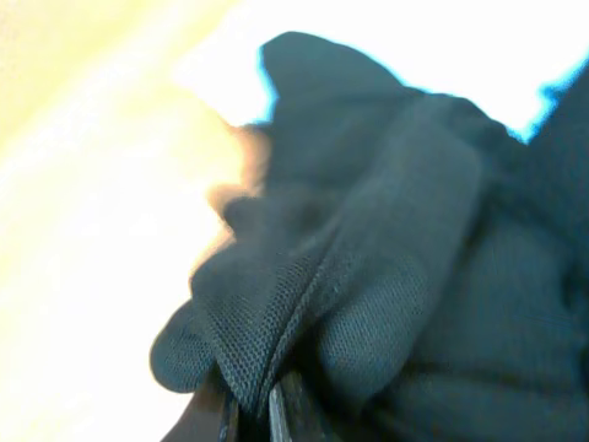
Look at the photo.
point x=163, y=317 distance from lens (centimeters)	28.3
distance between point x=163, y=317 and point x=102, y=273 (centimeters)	7.3
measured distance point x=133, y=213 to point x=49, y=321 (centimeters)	11.1
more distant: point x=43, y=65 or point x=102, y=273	point x=43, y=65
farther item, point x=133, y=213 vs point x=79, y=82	point x=79, y=82
